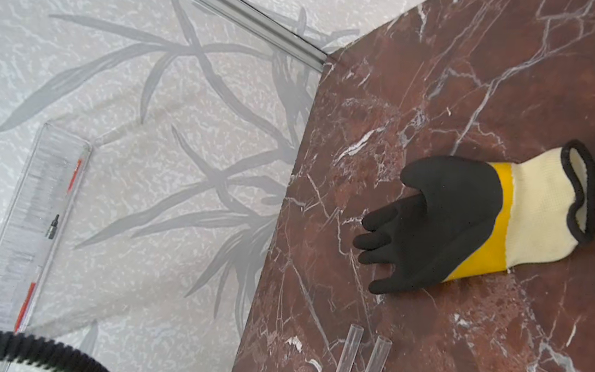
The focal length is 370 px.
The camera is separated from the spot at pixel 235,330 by 77 centimeters.
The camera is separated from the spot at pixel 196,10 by 73 centimeters.
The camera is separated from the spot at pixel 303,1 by 66 centimeters.
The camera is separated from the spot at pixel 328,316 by 46 centimeters.
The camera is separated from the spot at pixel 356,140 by 54 centimeters.
